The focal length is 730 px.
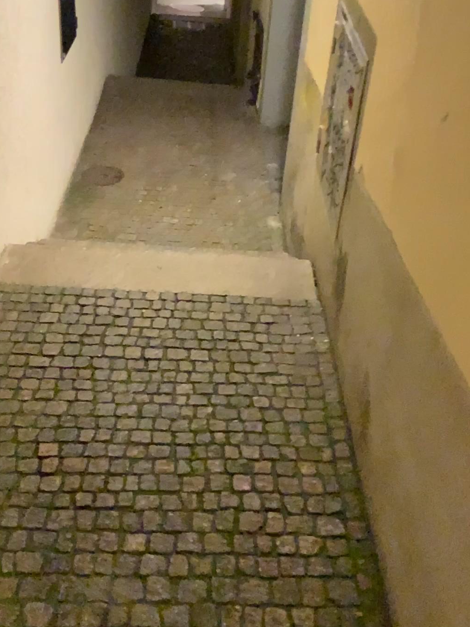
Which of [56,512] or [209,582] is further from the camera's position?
[56,512]

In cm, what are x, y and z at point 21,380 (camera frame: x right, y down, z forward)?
(-73, 23, 255)

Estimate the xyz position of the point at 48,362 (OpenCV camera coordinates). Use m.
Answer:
(-0.66, 0.17, 2.64)

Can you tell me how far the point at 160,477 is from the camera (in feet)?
7.37

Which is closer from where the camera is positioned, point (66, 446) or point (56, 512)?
point (56, 512)

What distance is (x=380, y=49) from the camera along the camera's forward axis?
2.20 meters

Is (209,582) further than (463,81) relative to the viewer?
Yes

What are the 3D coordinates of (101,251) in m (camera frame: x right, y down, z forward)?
(-0.61, -0.28, 3.34)

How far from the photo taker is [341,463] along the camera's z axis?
234 cm

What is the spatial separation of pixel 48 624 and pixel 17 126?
2291 mm

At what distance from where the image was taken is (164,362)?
270 centimetres

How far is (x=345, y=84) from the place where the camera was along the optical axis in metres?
2.75

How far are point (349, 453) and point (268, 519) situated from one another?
365mm

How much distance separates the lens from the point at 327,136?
3.16 meters

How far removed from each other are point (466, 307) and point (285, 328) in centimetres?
153

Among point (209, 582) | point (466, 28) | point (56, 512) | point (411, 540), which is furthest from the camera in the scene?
point (56, 512)

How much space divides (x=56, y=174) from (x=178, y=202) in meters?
0.80

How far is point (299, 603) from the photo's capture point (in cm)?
193

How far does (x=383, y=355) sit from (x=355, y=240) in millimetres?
551

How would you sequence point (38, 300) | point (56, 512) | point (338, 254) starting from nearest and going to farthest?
point (56, 512) → point (338, 254) → point (38, 300)

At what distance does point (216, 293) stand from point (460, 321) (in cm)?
175

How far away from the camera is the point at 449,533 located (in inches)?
58.2

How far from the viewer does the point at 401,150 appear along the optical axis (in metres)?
1.94
